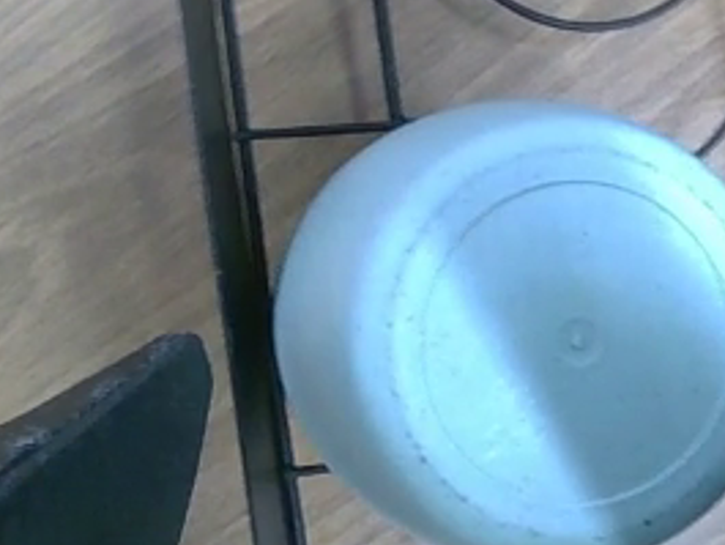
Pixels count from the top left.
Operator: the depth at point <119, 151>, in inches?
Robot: ~10.0 inches.
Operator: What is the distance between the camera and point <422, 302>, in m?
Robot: ~0.121 metres.
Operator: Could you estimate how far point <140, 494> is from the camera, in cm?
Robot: ~13.0 centimetres.
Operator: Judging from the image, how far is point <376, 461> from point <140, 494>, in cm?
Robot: ~2.7 centimetres.
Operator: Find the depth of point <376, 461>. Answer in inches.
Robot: ~5.0 inches.
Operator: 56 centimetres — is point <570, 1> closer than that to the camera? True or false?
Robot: True.
